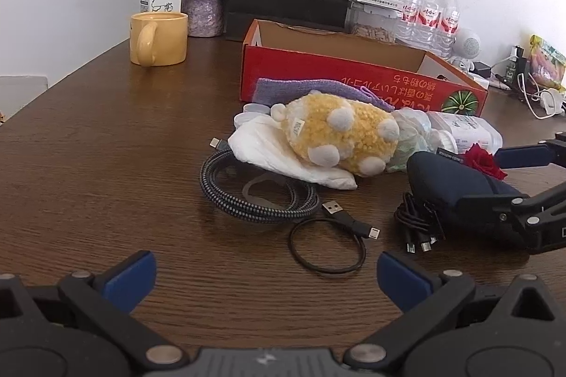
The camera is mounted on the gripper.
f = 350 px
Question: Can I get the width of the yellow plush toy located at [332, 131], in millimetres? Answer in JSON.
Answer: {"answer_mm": 53}

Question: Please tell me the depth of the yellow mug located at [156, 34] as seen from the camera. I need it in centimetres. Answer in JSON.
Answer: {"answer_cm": 47.7}

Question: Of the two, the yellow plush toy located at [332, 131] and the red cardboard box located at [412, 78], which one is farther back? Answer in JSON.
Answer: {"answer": "red cardboard box"}

